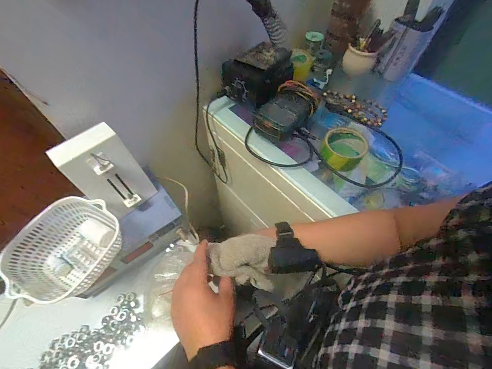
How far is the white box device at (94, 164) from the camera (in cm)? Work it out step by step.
Edge pixels: (74, 136), (130, 212)
Physical span ≈ 19.0 cm
Span in pixels = sqrt((130 - 74)^2 + (212 - 136)^2) = 94 px
Focal length ≈ 230 px
Distance from the camera = focal length * physical span / span in pixels = 230 * 19.0 / 94 = 46.5 cm
